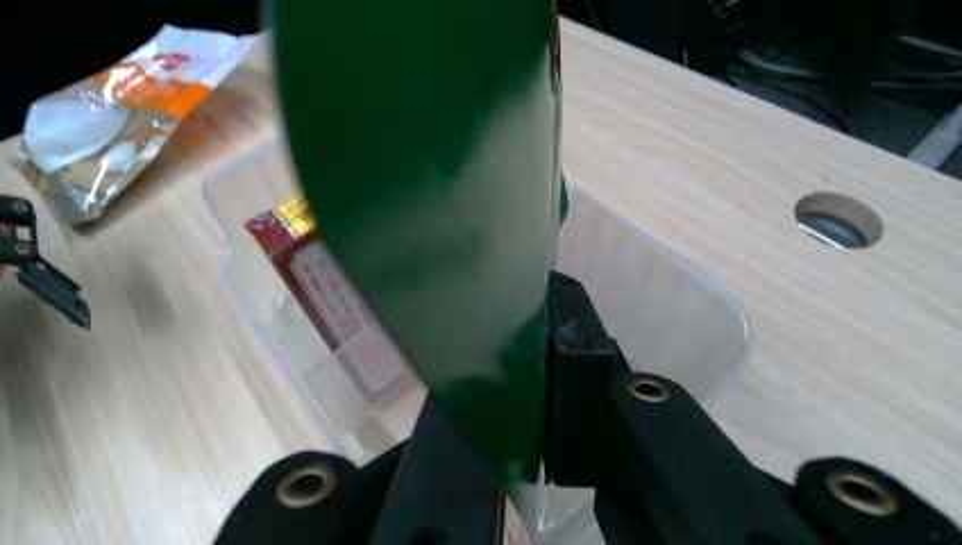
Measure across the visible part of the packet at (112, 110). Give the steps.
Physical size ≈ 20.2 cm
Edges: (38, 188), (189, 30)
Apparent size = √((189 - 38)² + (188 - 30)²) = 219 px
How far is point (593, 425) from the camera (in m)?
0.076
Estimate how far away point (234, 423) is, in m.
0.263
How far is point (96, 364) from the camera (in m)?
0.295
